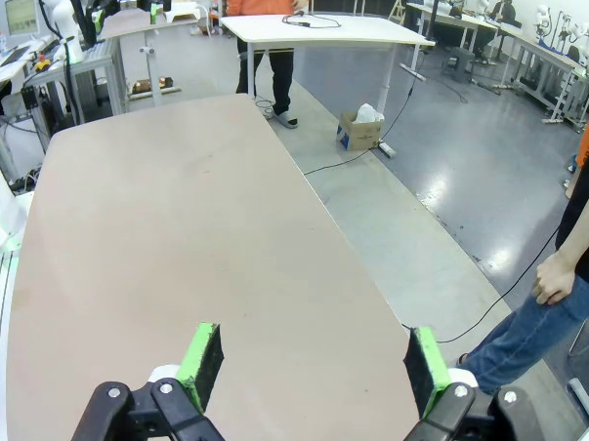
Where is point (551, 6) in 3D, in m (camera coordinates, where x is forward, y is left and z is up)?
(3.701, -4.028, 3.407)

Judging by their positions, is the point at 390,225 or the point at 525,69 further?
the point at 525,69

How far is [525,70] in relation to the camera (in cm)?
445.7

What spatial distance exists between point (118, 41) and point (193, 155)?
2.160 m

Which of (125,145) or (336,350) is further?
(125,145)

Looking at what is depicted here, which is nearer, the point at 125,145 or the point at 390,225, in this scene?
the point at 125,145

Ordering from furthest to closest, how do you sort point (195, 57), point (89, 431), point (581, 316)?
point (195, 57) > point (581, 316) > point (89, 431)

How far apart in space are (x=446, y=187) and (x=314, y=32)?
1.409 metres

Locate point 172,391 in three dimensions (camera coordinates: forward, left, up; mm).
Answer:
(89, 35, -50)

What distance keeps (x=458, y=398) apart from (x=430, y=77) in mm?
4801

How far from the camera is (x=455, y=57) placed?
13.925ft

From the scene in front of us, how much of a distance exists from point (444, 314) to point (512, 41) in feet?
18.652

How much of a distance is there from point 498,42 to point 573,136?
8.066ft

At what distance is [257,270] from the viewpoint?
55.2 cm

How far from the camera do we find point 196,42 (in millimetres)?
4598

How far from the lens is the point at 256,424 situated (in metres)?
0.377

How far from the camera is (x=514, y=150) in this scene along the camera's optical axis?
2.918 m

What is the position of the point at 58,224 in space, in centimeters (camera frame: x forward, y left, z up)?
(59.3, 47.3, -0.6)

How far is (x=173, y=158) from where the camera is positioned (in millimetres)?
767

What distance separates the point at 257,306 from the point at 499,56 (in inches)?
260.99

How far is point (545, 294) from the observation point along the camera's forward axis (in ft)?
2.222

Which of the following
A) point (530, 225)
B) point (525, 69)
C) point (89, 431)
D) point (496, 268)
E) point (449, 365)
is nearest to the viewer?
point (89, 431)

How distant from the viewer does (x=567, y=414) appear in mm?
1136
